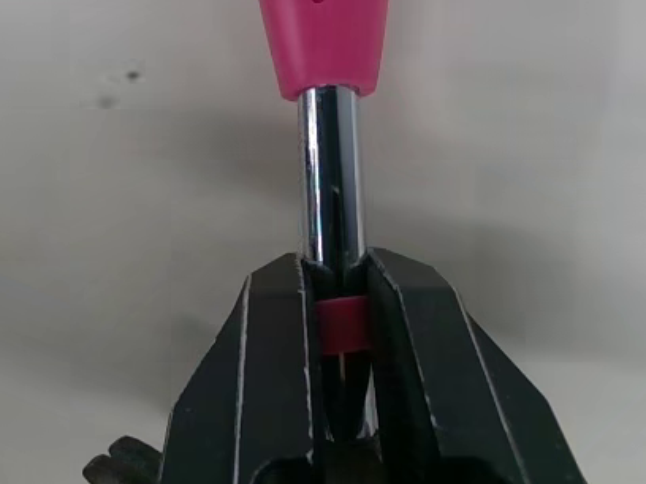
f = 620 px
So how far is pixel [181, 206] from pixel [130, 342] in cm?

About 3 cm

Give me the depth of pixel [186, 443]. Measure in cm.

About 6 cm

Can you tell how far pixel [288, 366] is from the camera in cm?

About 7 cm

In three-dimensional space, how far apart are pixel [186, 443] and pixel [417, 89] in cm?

About 8 cm

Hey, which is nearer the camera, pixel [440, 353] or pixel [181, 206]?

Pixel [440, 353]

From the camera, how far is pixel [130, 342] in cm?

About 12 cm

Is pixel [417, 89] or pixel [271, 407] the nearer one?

Pixel [271, 407]

